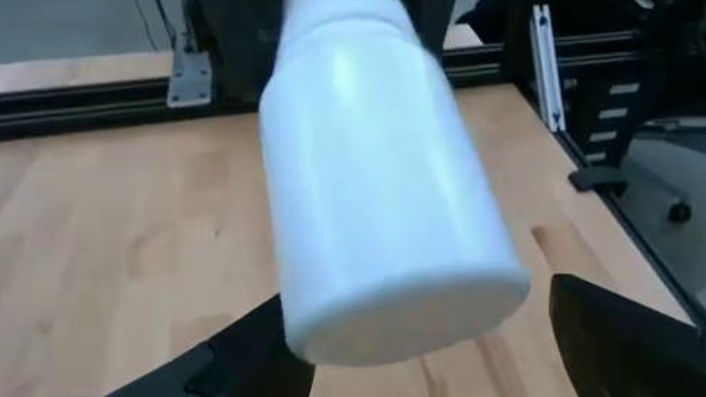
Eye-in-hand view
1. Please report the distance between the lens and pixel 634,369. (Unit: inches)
2.8 inches
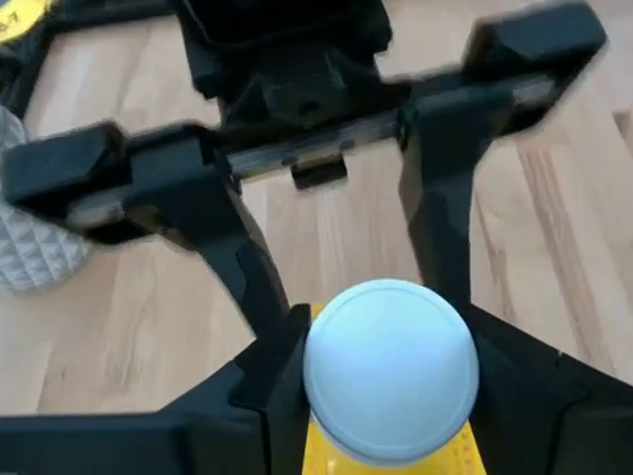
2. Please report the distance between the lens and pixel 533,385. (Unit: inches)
2.5 inches
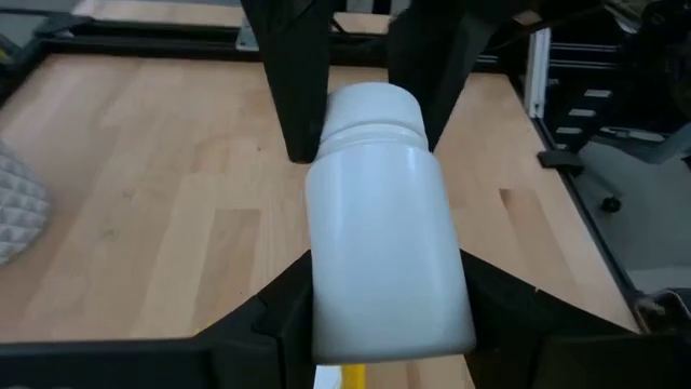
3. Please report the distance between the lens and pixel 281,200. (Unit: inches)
15.5 inches
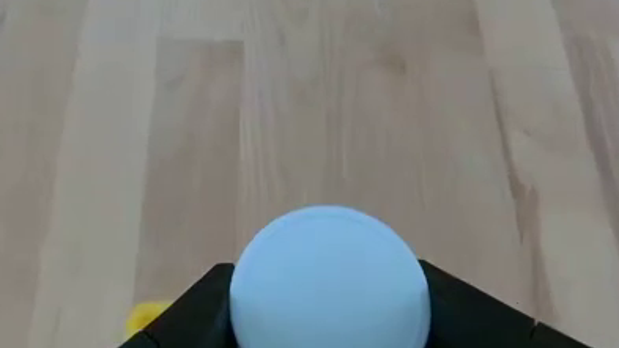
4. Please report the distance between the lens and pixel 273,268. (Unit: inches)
3.5 inches
